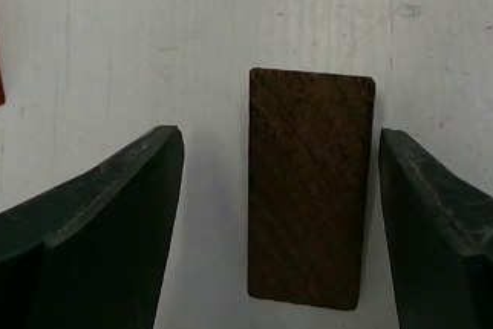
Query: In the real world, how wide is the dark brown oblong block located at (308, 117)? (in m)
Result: Probably around 0.029 m.
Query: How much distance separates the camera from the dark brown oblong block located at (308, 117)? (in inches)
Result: Estimated at 5.6 in.
